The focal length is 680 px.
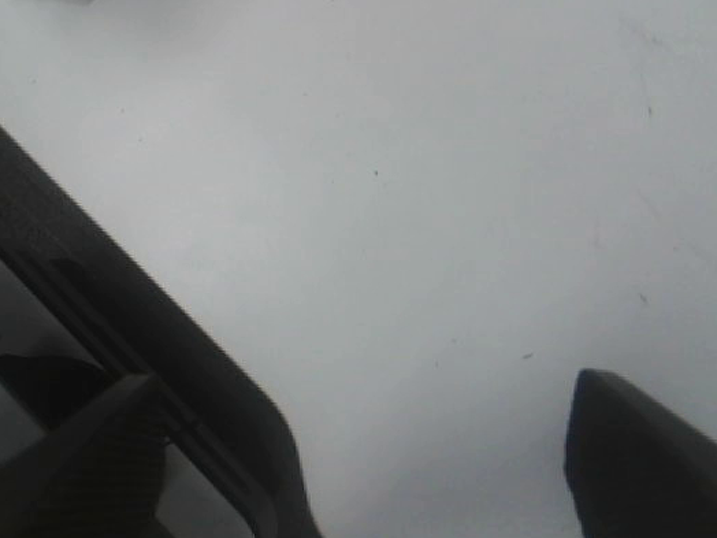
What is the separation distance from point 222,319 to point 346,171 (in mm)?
83

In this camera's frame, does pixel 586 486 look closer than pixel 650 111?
Yes

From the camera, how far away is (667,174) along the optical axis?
0.959 ft

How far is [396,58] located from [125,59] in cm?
12.1

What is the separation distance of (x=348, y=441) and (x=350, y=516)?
0.096 ft

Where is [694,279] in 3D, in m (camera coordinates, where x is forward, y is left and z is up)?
(0.287, -0.141, -0.004)

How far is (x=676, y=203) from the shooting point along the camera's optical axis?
0.291 m

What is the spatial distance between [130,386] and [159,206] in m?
0.201

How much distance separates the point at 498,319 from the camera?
0.289 metres

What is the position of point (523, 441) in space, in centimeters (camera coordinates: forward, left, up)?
(28.3, -6.8, -7.0)

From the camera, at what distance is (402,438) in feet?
0.935

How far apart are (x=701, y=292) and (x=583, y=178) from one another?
0.067 meters

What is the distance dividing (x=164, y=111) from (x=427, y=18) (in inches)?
4.89

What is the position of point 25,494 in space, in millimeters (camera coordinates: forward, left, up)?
(80, 38, -26)

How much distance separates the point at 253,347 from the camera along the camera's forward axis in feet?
0.957

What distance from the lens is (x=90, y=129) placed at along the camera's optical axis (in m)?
0.303

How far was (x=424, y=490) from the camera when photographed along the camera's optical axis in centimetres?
28.2

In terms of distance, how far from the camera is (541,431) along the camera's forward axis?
0.928 ft

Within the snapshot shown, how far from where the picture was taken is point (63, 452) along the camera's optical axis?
0.294ft

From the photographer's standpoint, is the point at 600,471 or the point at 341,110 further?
the point at 341,110

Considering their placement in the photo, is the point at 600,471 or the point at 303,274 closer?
the point at 600,471
